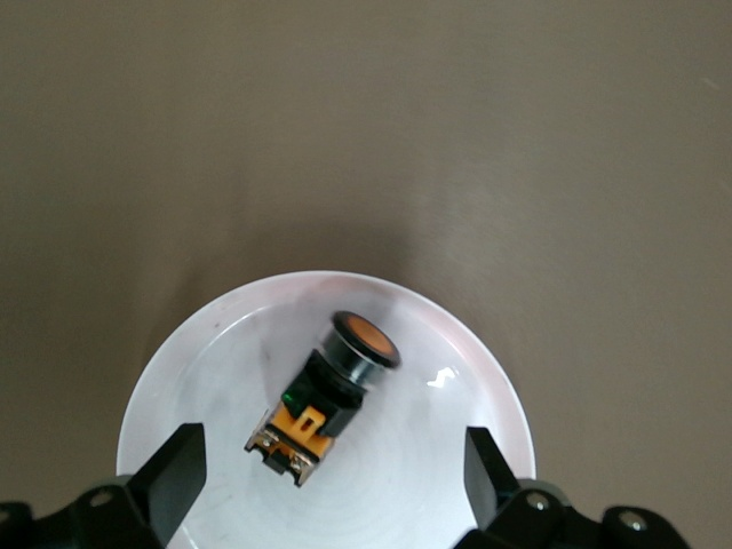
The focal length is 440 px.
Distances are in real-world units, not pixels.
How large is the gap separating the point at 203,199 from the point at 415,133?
0.344 feet

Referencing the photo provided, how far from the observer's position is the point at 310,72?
8.07 inches

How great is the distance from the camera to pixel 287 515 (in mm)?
213

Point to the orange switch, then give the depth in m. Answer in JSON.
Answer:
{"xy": [326, 395], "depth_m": 0.178}

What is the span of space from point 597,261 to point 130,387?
23.1 cm

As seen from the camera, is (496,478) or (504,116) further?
(504,116)

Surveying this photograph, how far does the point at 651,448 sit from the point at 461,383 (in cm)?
9.7

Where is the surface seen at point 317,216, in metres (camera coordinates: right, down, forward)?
(-0.024, -0.028, 0.208)

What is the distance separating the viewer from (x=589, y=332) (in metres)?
0.21

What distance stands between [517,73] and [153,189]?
179 mm

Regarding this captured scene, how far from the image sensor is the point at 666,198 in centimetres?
20.2

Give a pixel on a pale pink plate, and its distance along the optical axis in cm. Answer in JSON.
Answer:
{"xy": [429, 486], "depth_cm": 21.1}

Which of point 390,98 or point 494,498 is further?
point 390,98

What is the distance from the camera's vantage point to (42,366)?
0.708 feet

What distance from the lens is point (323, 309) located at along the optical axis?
204 millimetres

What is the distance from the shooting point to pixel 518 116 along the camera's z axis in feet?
0.67

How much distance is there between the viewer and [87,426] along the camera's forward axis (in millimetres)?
217

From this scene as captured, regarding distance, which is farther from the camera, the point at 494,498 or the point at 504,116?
the point at 504,116

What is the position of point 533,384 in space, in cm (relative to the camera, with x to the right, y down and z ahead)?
(7.8, 5.1, 20.9)
